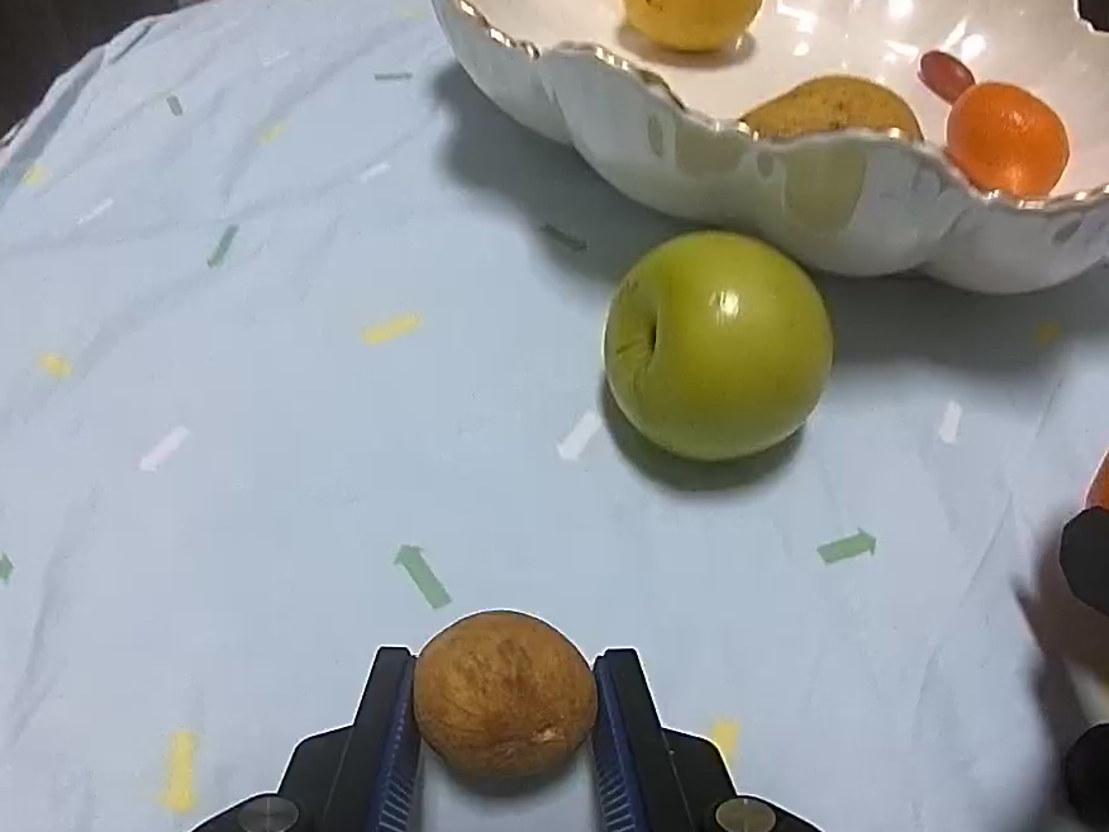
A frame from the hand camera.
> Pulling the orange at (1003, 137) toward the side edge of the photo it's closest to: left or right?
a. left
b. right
b. right
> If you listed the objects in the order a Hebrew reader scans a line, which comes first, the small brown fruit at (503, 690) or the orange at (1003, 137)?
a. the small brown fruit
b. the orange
b. the orange
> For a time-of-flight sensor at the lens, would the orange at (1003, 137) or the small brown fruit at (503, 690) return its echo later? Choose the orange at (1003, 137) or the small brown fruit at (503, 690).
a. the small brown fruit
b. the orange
b. the orange
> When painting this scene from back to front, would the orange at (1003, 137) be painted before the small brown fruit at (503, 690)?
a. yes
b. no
a. yes
